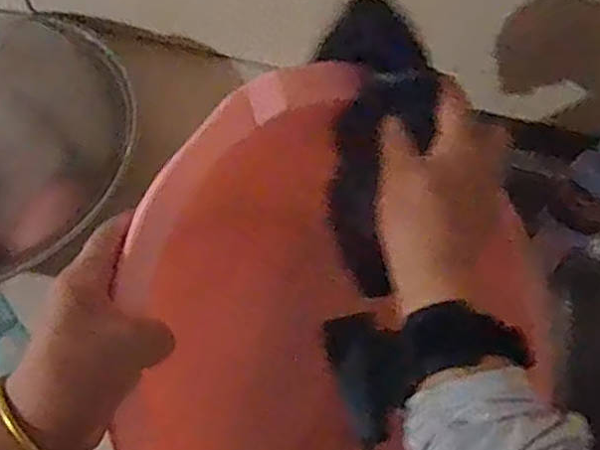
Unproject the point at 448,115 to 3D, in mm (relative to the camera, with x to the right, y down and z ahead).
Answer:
(90, -67, 407)

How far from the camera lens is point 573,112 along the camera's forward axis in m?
0.60

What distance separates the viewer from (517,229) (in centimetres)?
51.5

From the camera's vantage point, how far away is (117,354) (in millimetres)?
304

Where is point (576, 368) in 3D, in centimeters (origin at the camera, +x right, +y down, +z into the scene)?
(25.8, 13.6, 62.3)

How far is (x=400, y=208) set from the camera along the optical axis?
1.234 feet

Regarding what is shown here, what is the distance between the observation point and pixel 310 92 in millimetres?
408

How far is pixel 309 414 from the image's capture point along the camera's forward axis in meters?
0.51

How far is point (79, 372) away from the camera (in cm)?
29.3

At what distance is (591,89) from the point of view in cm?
58.7

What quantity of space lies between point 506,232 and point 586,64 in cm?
18.1

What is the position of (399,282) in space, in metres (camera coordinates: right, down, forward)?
(0.055, 0.033, 0.368)

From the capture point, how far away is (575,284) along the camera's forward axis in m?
0.65
